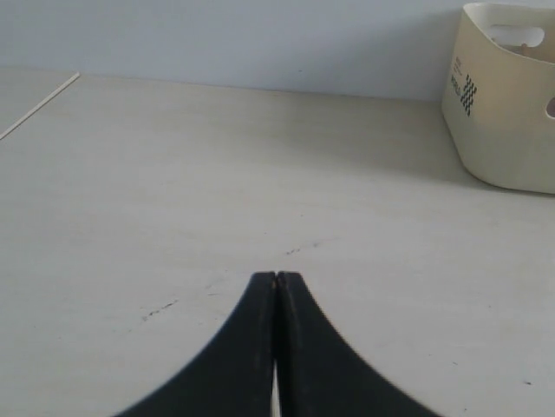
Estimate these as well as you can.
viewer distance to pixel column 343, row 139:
0.55 meters
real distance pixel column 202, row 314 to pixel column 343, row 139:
0.31 meters
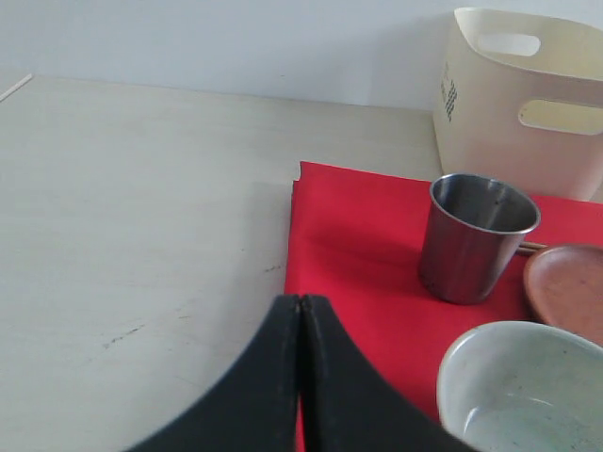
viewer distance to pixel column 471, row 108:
0.47 meters
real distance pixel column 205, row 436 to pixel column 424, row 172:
0.51 meters
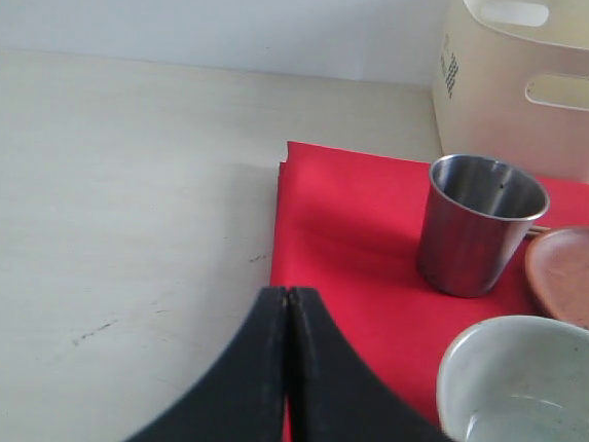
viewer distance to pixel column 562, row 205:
0.46 meters
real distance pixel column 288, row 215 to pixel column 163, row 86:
0.30 meters
